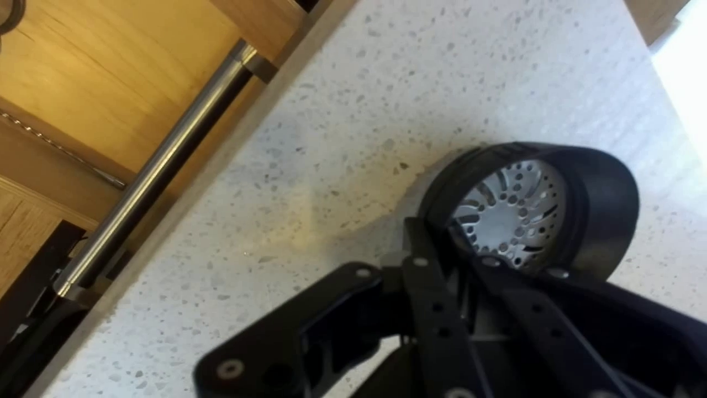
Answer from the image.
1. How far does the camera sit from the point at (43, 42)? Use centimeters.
37.6 centimeters
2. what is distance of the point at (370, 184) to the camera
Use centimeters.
17.4 centimeters
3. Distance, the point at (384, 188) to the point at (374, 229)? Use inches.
0.8 inches
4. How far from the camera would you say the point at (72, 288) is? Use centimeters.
22.1 centimeters
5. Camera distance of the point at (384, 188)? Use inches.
6.9 inches
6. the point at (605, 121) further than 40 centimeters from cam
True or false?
false
